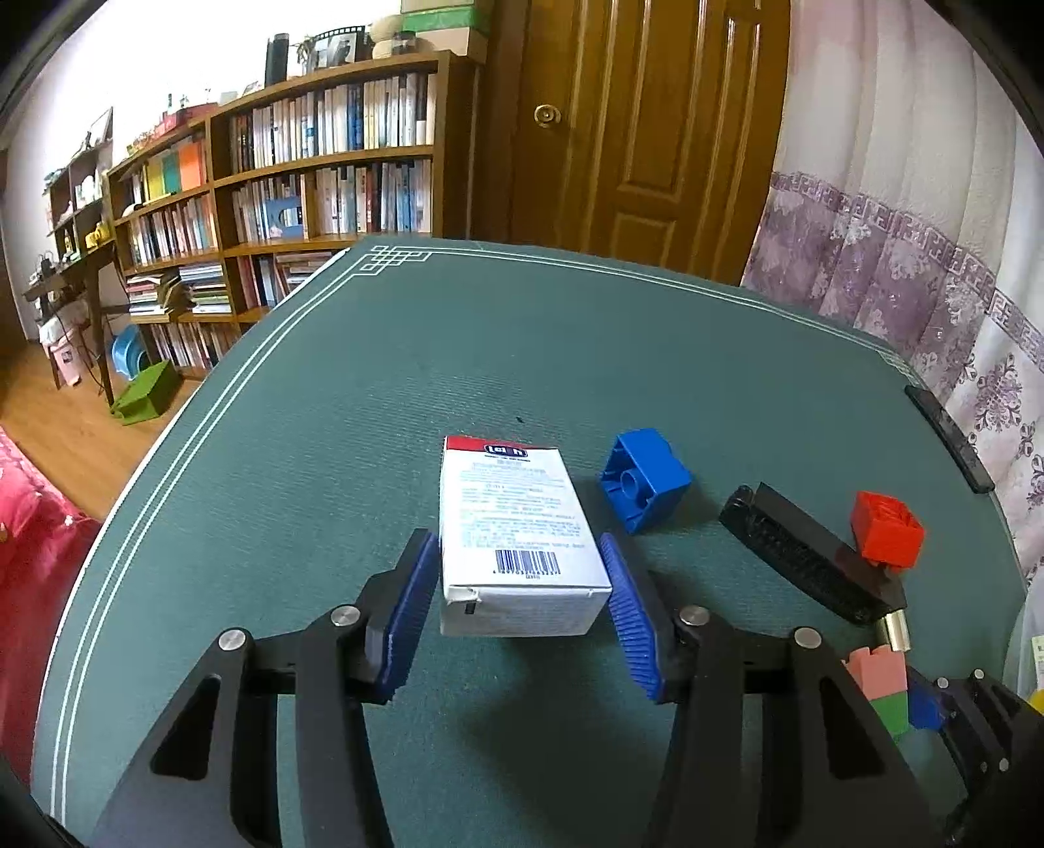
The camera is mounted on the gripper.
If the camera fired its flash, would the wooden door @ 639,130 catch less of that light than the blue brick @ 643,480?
Yes.
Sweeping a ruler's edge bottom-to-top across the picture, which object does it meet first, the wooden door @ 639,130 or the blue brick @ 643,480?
The blue brick.
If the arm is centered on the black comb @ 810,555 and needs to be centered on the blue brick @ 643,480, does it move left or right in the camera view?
Left.
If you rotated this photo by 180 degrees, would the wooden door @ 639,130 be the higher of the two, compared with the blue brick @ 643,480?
No.
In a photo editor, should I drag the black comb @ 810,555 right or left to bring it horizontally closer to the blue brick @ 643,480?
Left.
